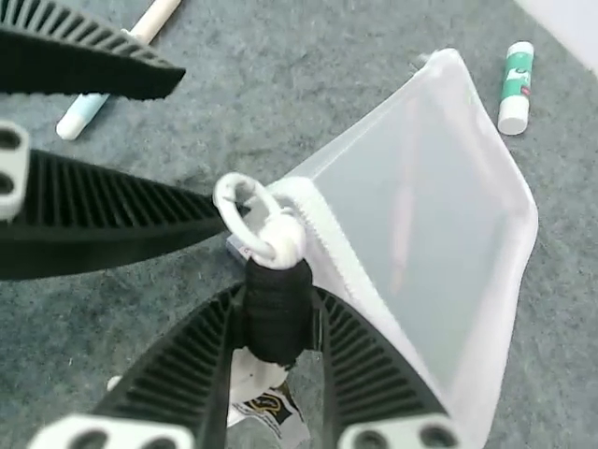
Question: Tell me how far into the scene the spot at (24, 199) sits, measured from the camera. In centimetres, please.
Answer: Roughly 9.9 cm.

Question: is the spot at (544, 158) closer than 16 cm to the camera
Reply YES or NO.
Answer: NO.

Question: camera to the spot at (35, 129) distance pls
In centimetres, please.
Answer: Roughly 24.0 cm.

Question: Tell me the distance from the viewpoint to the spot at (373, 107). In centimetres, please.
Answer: Roughly 29.7 cm.

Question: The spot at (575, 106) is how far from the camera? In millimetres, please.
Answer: Roughly 343 mm.

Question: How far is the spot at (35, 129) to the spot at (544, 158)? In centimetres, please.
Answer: Roughly 33.9 cm.

